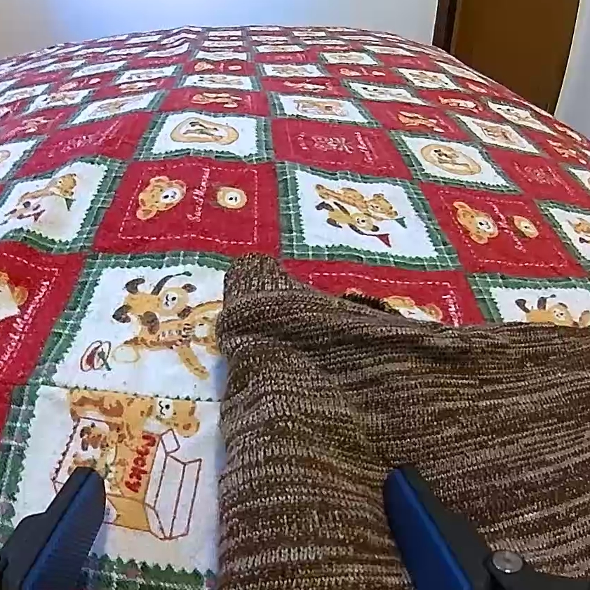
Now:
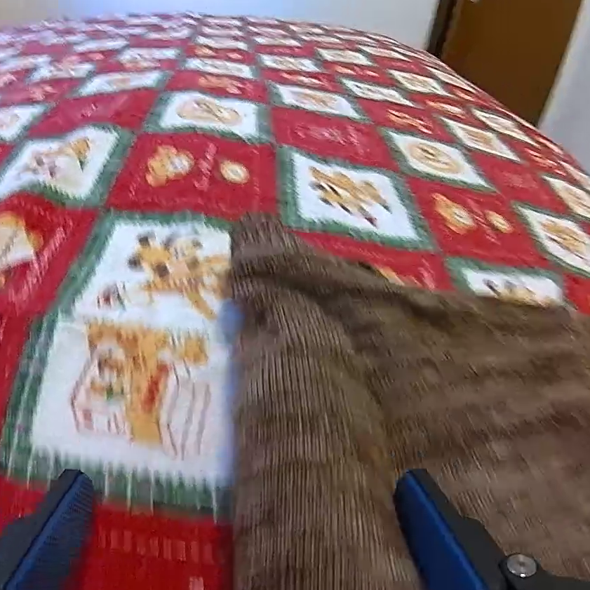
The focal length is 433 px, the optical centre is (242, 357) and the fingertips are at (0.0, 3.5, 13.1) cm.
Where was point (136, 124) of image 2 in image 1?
[127, 152]
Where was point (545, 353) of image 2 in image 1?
[585, 384]
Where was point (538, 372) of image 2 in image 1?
[576, 409]
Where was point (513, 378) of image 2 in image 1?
[547, 420]
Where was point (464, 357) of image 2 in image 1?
[490, 402]
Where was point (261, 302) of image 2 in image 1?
[252, 358]
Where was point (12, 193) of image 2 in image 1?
out of view
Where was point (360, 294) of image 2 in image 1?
[363, 340]
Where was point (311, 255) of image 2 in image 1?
[308, 298]
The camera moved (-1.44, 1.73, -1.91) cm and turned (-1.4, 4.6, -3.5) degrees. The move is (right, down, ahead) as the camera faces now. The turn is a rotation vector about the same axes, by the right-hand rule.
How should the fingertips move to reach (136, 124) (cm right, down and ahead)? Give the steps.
Same point in image 1: (127, 152)
Lens distortion: too large to triangulate
Depth ≈ 28.0 cm
Right of the camera ≈ -7.8 cm
Down from the camera ≈ -17.3 cm
From the fingertips = (right, down, depth) - fingertips = (-7.8, -17.3, 28.0) - (0.0, 3.5, 13.1) = (-7.8, -20.8, 14.9) cm
Between the fingers? no
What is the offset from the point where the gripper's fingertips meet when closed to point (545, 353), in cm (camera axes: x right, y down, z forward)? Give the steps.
Same point in image 1: (585, 384)
Lens distortion: too large to triangulate
Depth ≈ 14.6 cm
Right of the camera ≈ 12.4 cm
Down from the camera ≈ -0.2 cm
From the fingertips = (right, down, depth) - fingertips = (12.4, -0.2, 14.6) - (0.0, 3.5, 13.1) = (12.4, -3.7, 1.5) cm
Between the fingers? no
